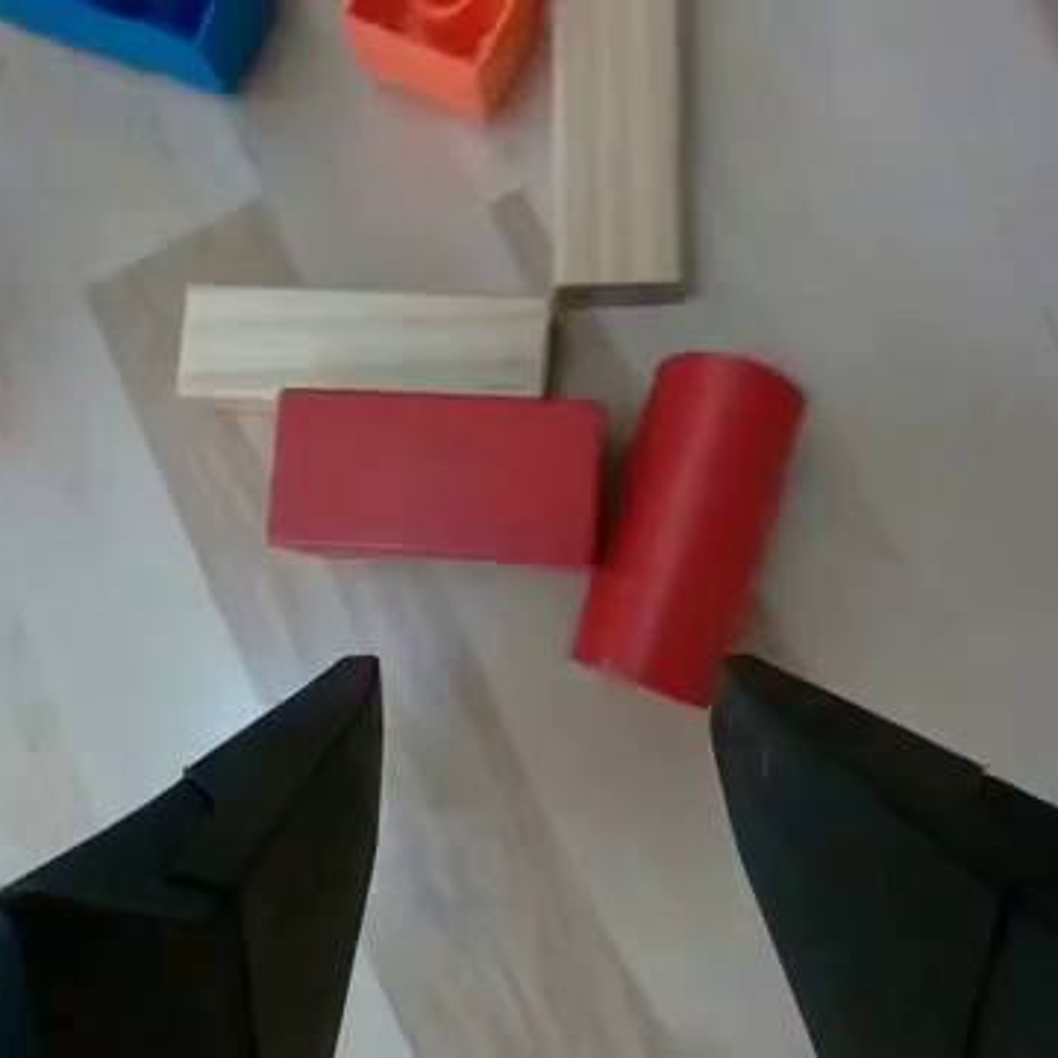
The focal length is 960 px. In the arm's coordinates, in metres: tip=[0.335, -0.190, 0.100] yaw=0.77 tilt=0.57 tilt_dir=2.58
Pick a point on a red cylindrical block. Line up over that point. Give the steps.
Red cylindrical block: pixel (689, 527)
Where the gripper would land: (572, 718)
Gap right in the picture ≈ 0.021 m
Gap up in the picture ≈ 0.032 m
Picture right, in the arm's axes = (cos(yaw), sin(yaw)) = (cos(0.77), sin(0.77)) = (0.718, 0.696)
Picture up, in the arm's axes = (-sin(yaw), cos(yaw)) = (-0.696, 0.718)
Move = gap right × picture right + gap up × picture up = 0.021 × (0.718, 0.696) + 0.032 × (-0.696, 0.718) = (-0.007, 0.038) m
Target = tip + move = (0.335, -0.190) + (-0.007, 0.038) = (0.328, -0.152) m
Length of the move = √((-0.007)² + 0.038²) = 0.039 m
Lined up before moving (within 0.02 m)? 0.039 ≥ 0.02, so no
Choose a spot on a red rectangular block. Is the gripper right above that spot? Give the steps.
Red rectangular block: pixel (433, 480)
Where the gripper would land: (572, 718)
Gap right in the picture ≈ -0.023 m
Gap up in the picture ≈ 0.042 m
Picture right, in the arm's axes = (cos(yaw), sin(yaw)) = (cos(0.77), sin(0.77)) = (0.718, 0.696)
Picture up, in the arm's axes = (-sin(yaw), cos(yaw)) = (-0.696, 0.718)
Move = gap right × picture right + gap up × picture up = -0.023 × (0.718, 0.696) + 0.042 × (-0.696, 0.718) = (-0.046, 0.014) m
Target = tip + move = (0.335, -0.190) + (-0.046, 0.014) = (0.289, -0.176) m
Length of the move = √((-0.046)² + 0.014²) = 0.048 m
Lined up (within 0.02 m)? 0.048 ≥ 0.02, so no
